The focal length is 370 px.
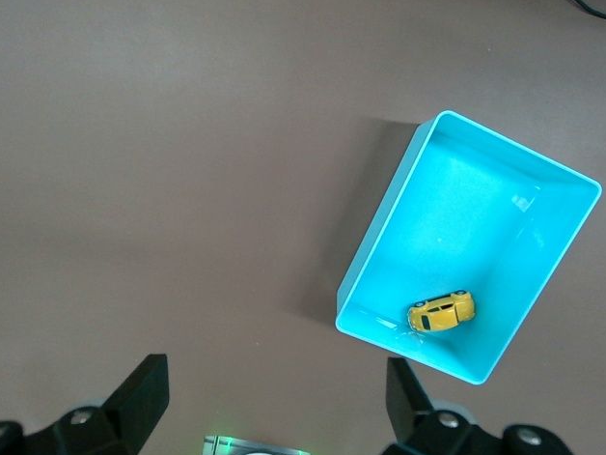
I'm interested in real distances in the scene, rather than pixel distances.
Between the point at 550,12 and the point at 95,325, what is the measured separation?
2.771 feet

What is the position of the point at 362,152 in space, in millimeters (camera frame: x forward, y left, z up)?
(564, -89, 114)

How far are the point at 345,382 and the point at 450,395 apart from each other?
0.19 meters

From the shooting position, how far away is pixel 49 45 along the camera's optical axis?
1.738 feet

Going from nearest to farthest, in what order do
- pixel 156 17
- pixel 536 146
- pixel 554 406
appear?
pixel 156 17 < pixel 536 146 < pixel 554 406

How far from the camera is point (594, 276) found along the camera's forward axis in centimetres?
60.6

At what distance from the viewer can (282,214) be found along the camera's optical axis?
583 mm

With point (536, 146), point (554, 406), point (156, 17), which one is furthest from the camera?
point (554, 406)

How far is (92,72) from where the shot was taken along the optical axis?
537 millimetres

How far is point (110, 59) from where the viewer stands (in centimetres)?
53.4

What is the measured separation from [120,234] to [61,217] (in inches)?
3.68

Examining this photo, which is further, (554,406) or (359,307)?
(554,406)

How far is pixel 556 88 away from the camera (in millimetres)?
545

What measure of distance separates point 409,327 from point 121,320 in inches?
18.94

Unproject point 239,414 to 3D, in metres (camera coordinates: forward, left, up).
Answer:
(0.657, 0.112, -0.332)

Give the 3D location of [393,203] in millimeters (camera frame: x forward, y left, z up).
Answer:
(488, -118, 32)

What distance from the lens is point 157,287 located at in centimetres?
60.6

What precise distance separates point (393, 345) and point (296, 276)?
0.18 m

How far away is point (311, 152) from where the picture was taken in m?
0.56

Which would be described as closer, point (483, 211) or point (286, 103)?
point (286, 103)

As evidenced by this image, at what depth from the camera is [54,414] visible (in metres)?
0.65

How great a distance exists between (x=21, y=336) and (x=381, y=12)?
2.513 feet
